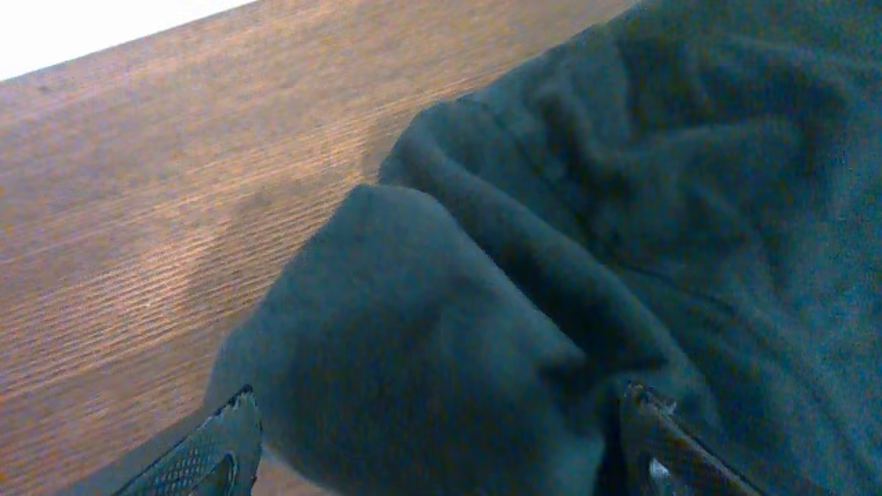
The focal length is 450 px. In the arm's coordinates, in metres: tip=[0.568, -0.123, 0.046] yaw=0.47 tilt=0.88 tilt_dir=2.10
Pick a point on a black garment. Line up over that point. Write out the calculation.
Black garment: pixel (613, 229)
Spot straight below the gripper: (448, 419)
Offset right in the image ≈ 0.058 m
Offset up in the image ≈ 0.063 m
Image right, in the arm's axes = (cos(yaw), sin(yaw)) = (cos(0.47), sin(0.47)) = (0.892, 0.453)
Image up, in the arm's axes = (-sin(yaw), cos(yaw)) = (-0.453, 0.892)
Move = offset right × image right + offset up × image up = 0.058 × (0.892, 0.453) + 0.063 × (-0.453, 0.892) = (0.023, 0.082) m
Target = tip + move = (0.568, -0.123) + (0.023, 0.082) = (0.591, -0.041) m
Length of the move = √(0.023² + 0.082²) = 0.085 m
Lined up to begin with (within 0.02 m)? 0.085 ≥ 0.02, so no
